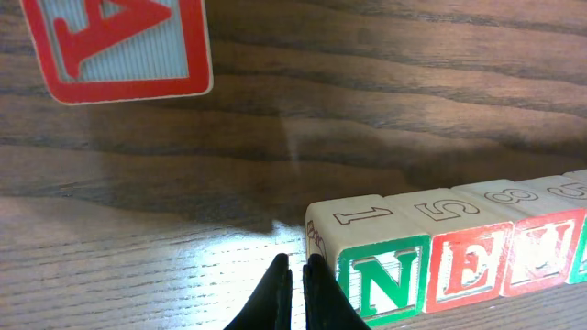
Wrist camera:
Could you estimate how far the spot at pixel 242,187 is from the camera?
The spot at pixel 242,187 sits about 3.9 inches away.

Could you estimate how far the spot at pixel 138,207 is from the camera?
The spot at pixel 138,207 sits about 3.6 inches away.

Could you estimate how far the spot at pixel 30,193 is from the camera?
The spot at pixel 30,193 sits about 3.3 inches away.

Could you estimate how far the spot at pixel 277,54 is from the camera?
The spot at pixel 277,54 sits about 3.5 inches away.

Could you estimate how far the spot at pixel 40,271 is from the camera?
The spot at pixel 40,271 sits about 3.6 inches away.

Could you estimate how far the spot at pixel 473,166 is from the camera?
The spot at pixel 473,166 sits about 4.8 inches away.

